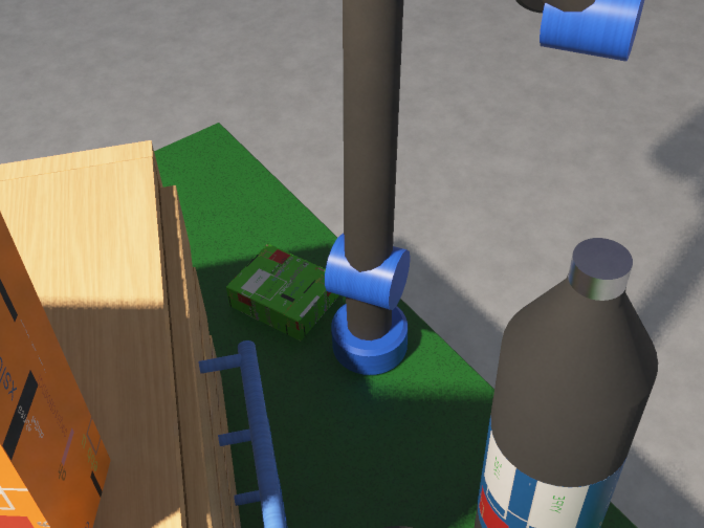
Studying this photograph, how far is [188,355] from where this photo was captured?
49.8cm

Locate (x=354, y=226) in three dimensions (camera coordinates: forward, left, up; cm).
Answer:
(68.3, -0.2, 2.9)

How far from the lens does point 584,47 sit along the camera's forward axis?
574 millimetres

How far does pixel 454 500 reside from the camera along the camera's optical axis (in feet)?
2.304

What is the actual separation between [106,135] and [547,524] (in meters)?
1.998

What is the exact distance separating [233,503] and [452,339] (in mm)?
1228

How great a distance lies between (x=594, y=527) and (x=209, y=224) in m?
0.513

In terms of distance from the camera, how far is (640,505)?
5.088ft

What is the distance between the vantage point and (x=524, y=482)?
550 mm

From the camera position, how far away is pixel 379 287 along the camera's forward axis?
2.320 feet

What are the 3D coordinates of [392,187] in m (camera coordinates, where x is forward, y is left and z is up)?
(0.664, -0.031, 0.059)

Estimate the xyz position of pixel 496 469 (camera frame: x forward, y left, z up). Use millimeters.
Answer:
(574, -94, -135)

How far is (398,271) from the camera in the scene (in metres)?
0.717

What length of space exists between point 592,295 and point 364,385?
35.9 centimetres

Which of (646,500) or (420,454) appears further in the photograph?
(646,500)

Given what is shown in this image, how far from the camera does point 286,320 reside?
80.7cm

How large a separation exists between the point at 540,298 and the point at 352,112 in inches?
7.88

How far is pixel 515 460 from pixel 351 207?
23.3cm

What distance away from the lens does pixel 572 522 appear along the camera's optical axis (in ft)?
1.871
